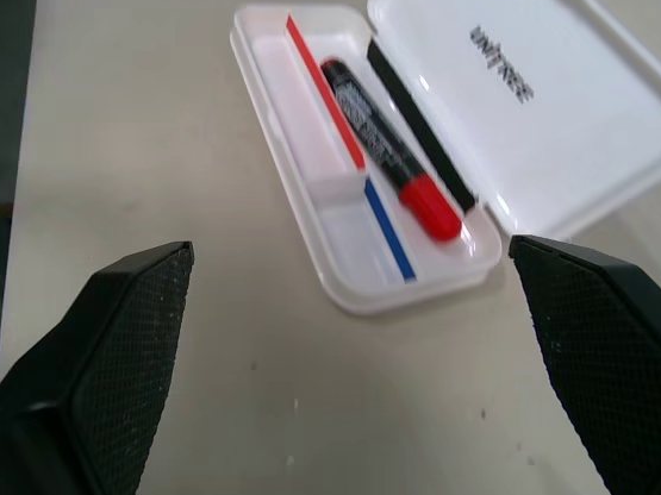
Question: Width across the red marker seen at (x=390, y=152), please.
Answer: 1.9 centimeters

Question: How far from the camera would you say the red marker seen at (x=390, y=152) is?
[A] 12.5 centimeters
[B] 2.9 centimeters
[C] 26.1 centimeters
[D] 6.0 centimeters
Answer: [C] 26.1 centimeters

